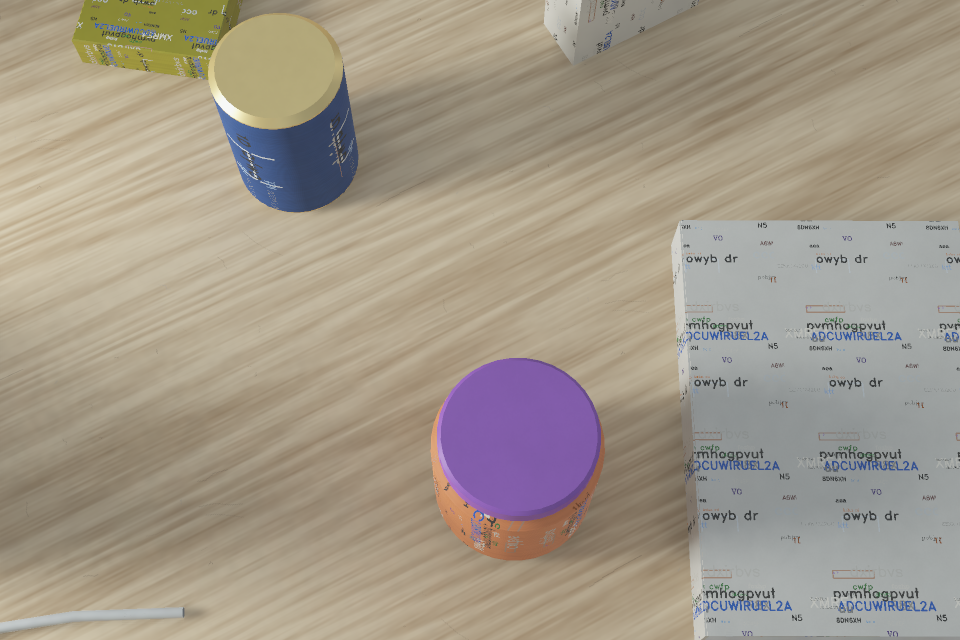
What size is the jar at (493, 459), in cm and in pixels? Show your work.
Physical size ≈ 8.6 cm
Endpoints: (432, 459), (603, 459)
Size in pixels = 603 - 432 = 171 px
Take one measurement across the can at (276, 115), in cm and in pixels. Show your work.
Physical size ≈ 7.2 cm
Endpoints: (226, 133), (347, 92)
Size in pixels = sqrt((347 - 226)^2 + (133 - 92)^2) = 128 px
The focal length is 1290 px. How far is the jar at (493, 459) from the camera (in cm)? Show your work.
Distance from the camera = focal length * physical size / size in pixels = 1290 * 8.6 / 171 = 64.9 cm
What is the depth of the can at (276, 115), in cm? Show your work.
Distance from the camera = focal length * physical size / size in pixels = 1290 * 7.2 / 128 = 72.6 cm
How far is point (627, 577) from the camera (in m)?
0.710
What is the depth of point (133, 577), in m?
0.709
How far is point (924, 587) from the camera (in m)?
0.674
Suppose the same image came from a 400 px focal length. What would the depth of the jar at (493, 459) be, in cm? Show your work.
Distance from the camera = focal length * physical size / size in pixels = 400 * 8.6 / 171 = 20.1 cm
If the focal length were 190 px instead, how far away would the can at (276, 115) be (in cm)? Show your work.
Distance from the camera = focal length * physical size / size in pixels = 190 * 7.2 / 128 = 10.7 cm
